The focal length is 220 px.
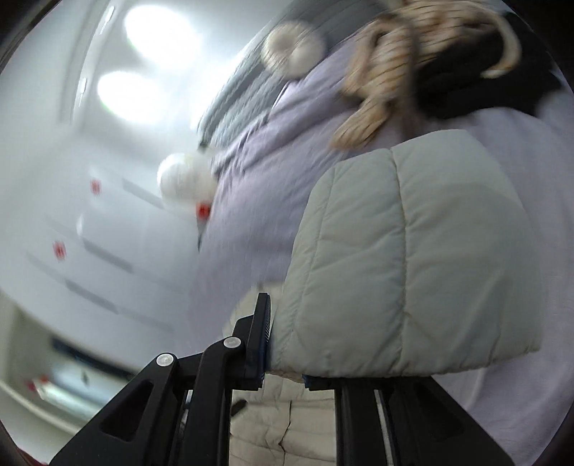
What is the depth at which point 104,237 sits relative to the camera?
1.37 m

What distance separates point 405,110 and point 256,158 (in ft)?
2.85

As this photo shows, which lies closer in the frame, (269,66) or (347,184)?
(347,184)

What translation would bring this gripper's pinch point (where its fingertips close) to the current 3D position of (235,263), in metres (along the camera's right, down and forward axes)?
(-0.151, 0.028, 0.588)

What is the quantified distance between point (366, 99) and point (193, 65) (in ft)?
5.04

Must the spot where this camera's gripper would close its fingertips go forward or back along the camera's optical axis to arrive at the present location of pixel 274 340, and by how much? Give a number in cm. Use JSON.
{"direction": "back", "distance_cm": 5.1}

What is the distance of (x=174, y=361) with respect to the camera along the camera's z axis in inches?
2.64

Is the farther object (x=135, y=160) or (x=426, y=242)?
(x=135, y=160)

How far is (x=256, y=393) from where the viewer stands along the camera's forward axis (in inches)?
12.58

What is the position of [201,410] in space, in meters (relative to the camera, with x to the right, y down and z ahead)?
(-0.022, 0.046, 0.046)

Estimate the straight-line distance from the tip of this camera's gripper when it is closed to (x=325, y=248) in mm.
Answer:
58

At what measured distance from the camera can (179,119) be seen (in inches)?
61.01

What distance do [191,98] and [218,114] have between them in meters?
0.41

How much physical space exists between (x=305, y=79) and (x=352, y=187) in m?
1.23

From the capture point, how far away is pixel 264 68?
40.76 inches

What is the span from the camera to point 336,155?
0.54 metres

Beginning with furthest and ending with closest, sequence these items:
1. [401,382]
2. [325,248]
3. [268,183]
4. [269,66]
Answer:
[269,66], [268,183], [325,248], [401,382]

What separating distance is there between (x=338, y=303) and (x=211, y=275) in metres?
0.85

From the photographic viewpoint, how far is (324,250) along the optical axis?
0.09 meters

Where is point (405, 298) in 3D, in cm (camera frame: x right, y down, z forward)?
(4.0, 1.8, 6.2)

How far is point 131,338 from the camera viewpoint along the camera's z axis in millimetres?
1272

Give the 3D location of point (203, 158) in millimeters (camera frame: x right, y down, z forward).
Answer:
(-725, -802, 1860)

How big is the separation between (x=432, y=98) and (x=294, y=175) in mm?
494

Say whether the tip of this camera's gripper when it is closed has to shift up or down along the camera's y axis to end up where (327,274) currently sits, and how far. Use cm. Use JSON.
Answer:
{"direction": "up", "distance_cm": 2.5}

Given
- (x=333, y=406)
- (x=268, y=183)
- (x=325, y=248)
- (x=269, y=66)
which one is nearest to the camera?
(x=325, y=248)

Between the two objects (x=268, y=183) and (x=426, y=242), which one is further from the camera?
(x=268, y=183)

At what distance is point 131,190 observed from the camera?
1.66 metres
